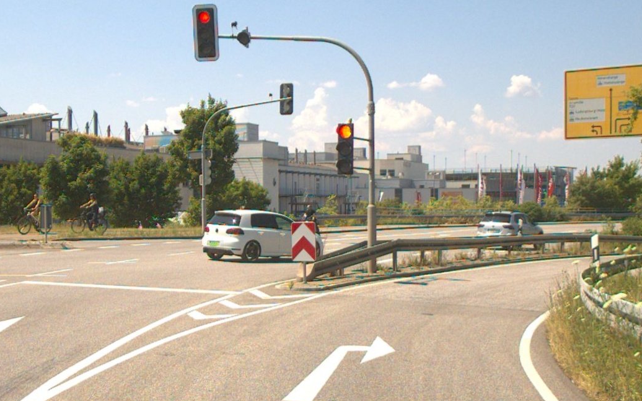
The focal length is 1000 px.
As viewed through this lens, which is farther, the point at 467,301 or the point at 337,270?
the point at 337,270

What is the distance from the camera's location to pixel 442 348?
477 inches

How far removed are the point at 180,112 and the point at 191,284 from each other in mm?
44606

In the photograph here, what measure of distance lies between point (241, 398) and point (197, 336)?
377cm

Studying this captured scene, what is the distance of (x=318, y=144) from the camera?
20.2m

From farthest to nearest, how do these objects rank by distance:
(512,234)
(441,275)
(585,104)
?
(585,104) → (512,234) → (441,275)

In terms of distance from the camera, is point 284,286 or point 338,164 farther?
point 338,164

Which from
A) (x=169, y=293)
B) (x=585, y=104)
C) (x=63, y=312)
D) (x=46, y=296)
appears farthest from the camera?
(x=585, y=104)

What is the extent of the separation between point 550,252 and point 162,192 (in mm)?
44010

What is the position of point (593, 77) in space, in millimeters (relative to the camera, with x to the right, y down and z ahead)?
(14025, -6063, 53306)

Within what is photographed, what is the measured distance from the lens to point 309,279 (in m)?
20.5

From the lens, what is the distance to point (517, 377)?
10.1 m

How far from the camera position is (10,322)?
12527mm

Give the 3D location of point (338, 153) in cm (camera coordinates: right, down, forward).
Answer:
(40, -102, 2317)

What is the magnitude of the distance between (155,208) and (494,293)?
198 ft

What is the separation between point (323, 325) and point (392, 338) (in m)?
1.46

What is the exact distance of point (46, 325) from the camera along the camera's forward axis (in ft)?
40.9

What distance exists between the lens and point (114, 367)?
373 inches

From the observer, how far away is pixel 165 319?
13.7 m

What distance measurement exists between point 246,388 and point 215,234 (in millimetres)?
20196

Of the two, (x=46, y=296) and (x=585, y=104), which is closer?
(x=46, y=296)

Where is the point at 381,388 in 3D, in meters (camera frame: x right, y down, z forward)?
(0.54, 1.62, 9.06)

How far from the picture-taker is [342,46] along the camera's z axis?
25234mm
